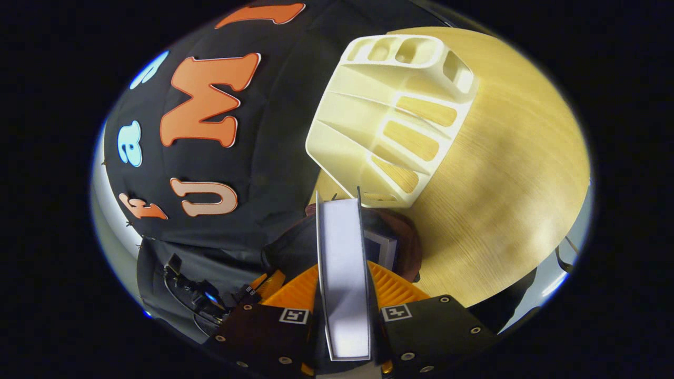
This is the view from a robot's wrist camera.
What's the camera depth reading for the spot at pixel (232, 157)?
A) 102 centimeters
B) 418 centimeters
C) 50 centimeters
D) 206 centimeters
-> C
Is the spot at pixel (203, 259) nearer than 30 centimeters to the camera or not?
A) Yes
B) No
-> B
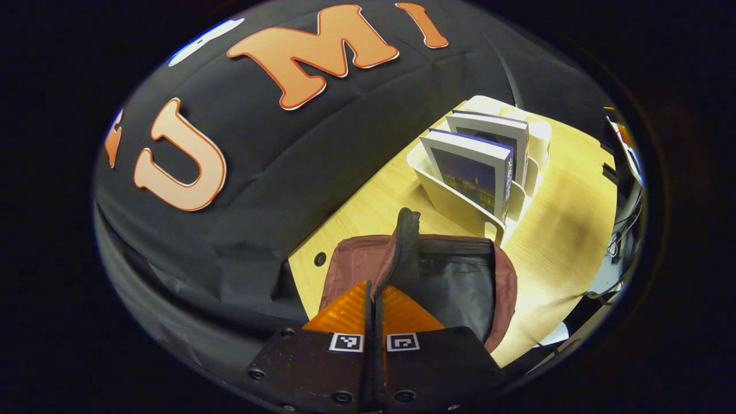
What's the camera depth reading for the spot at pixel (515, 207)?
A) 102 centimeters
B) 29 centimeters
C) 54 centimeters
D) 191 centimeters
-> B
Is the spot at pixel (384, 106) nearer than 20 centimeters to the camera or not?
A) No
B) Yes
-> A
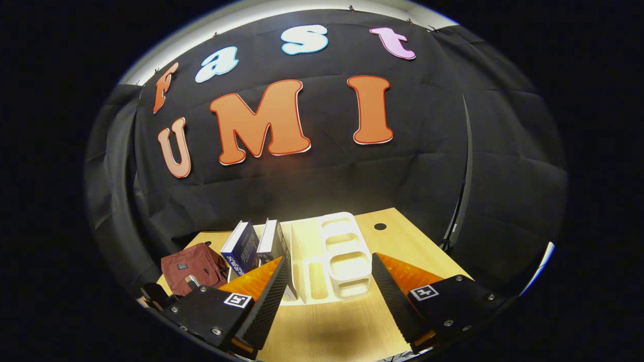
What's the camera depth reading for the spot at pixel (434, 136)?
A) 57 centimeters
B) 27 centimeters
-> A
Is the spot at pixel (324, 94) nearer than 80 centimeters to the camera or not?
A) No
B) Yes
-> B
